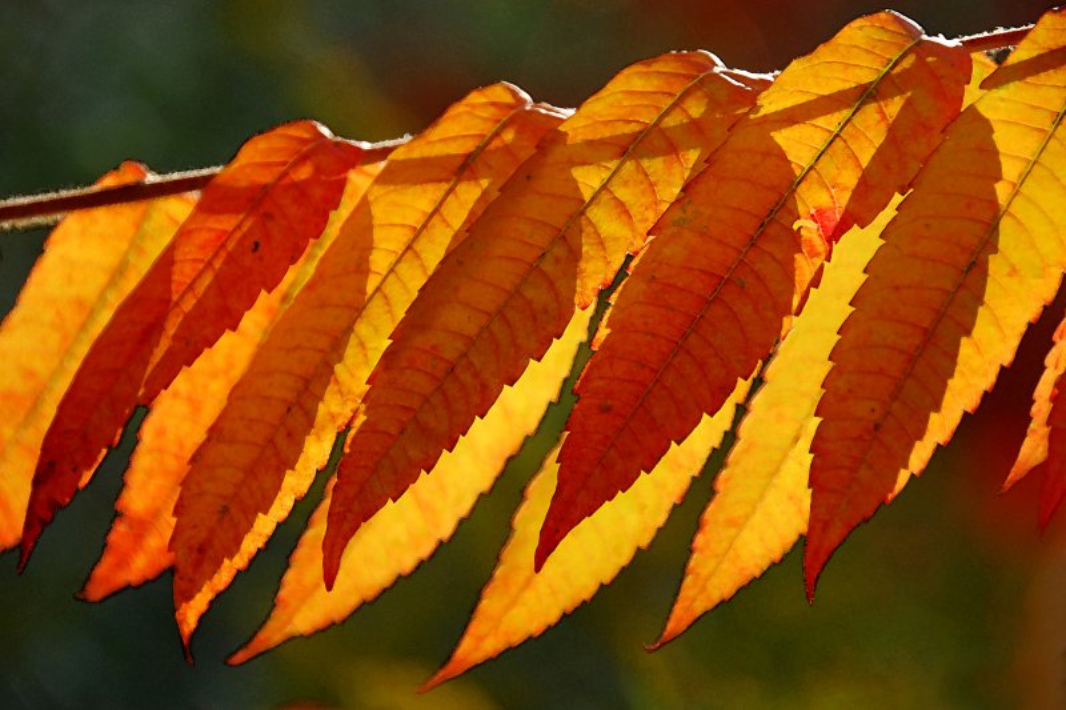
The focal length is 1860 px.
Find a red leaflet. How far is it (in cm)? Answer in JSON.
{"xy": [192, 297], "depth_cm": 27.7}
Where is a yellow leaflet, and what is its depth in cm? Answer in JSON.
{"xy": [339, 336], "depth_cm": 27.1}
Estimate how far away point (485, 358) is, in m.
0.255
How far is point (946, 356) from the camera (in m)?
0.251
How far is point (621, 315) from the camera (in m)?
0.254
